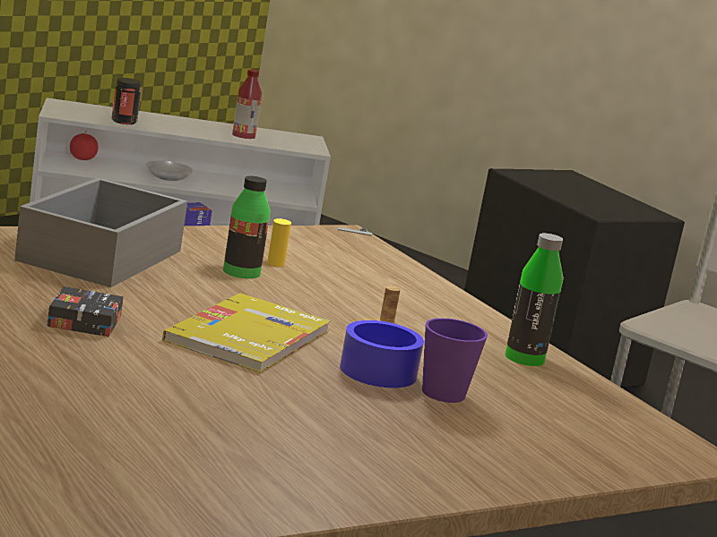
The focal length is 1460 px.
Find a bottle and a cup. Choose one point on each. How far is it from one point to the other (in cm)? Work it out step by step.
Bottle: at (536, 303), depth ≈ 182.6 cm
Cup: at (450, 358), depth ≈ 166.2 cm
Offset in the image plane ≈ 13.2 cm
Depth offset = 182.6 - 166.2 = 16.4 cm
Straight-line distance = √(offset in the image plane² + depth offset²) = √(13.2² + 16.4²) = 21.1 cm
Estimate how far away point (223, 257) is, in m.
2.064
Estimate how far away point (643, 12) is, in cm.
493.5
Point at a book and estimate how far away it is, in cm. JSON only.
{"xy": [246, 332], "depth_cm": 175.5}
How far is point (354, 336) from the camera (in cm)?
170.5
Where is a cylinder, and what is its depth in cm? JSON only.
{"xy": [390, 303], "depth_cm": 190.8}
